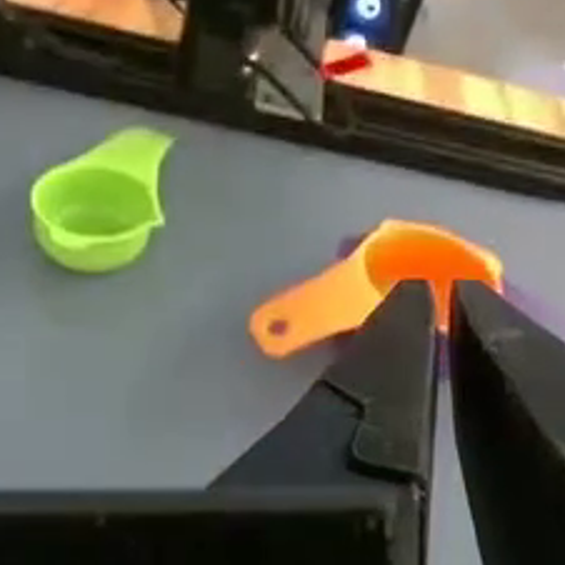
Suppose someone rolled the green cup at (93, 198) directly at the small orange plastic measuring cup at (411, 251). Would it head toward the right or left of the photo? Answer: right
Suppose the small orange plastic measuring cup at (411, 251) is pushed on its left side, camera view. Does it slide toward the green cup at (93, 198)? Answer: no
